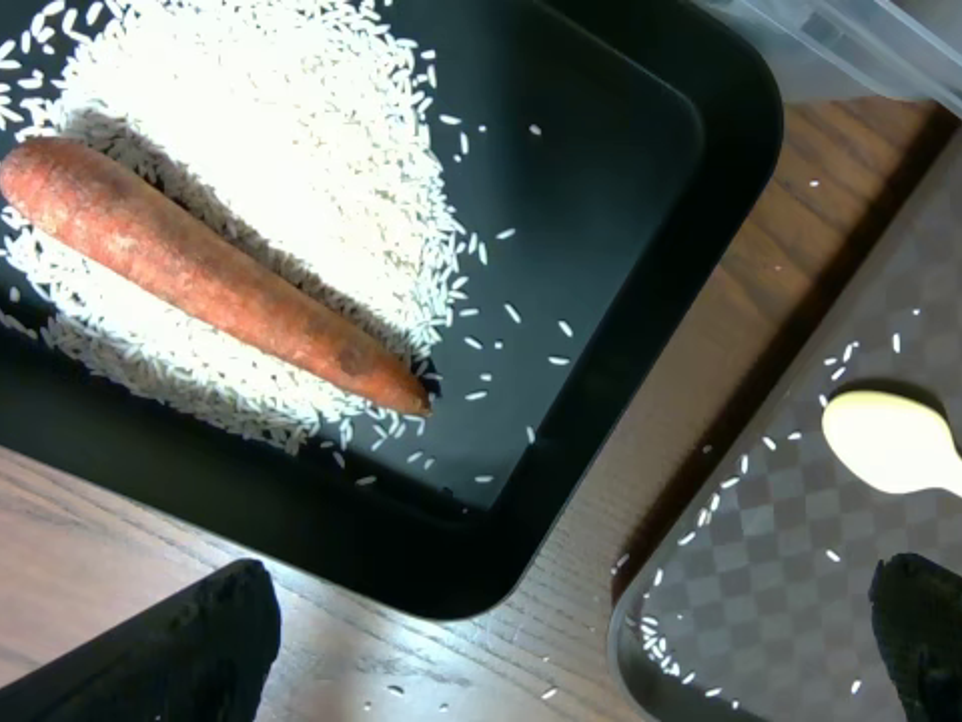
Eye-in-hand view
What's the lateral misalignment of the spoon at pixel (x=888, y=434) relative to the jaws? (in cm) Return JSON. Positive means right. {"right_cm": 11.7}
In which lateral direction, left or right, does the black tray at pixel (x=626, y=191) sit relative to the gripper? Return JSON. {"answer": "right"}
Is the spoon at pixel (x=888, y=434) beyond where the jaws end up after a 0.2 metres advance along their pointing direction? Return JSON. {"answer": false}
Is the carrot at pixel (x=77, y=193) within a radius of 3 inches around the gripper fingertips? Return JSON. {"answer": false}
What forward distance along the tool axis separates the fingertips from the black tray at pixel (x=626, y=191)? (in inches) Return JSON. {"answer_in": 5.4}
